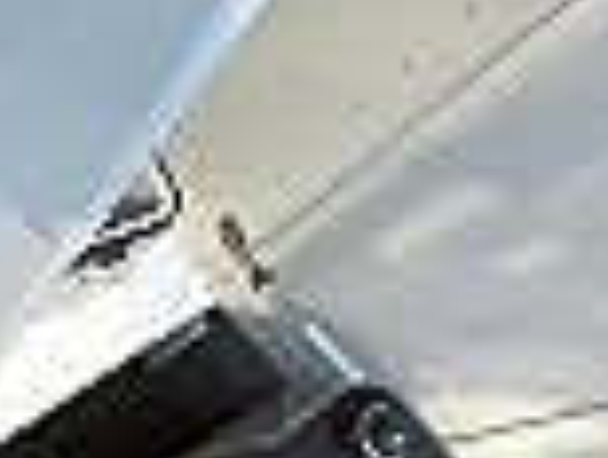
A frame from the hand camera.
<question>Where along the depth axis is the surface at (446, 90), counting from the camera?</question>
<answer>Looks like 59.1 centimeters.</answer>
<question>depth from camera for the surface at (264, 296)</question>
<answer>I'd estimate 85.0 centimeters.</answer>
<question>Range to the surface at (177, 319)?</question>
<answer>It's 85.8 centimeters away.</answer>
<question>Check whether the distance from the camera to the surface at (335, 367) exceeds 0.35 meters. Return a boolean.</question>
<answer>True</answer>
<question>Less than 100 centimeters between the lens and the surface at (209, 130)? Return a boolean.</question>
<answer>True</answer>
